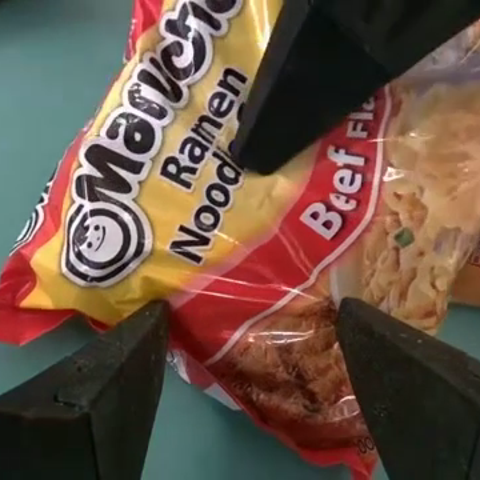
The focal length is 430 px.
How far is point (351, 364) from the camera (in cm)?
9.8
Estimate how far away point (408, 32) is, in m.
0.085
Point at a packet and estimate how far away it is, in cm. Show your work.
Location: (156, 224)
Edges: (93, 118), (448, 290)
Apparent span = √((448 − 93)² + (290 − 118)²) = 394 px
Actual span ≈ 9.3 cm
Depth = focal length × actual span ÷ apparent span = 430 × 9.3 ÷ 394 = 10.1 cm
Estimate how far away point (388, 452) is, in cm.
8.3
